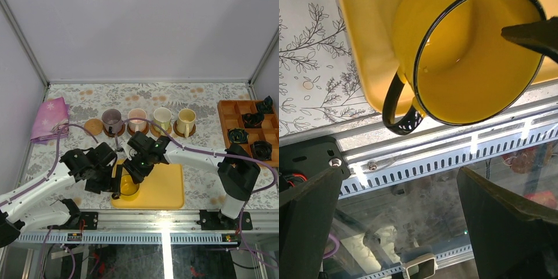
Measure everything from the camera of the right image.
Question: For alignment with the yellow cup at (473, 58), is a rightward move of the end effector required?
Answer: Yep

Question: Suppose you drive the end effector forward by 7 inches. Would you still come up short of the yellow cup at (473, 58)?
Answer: Nope

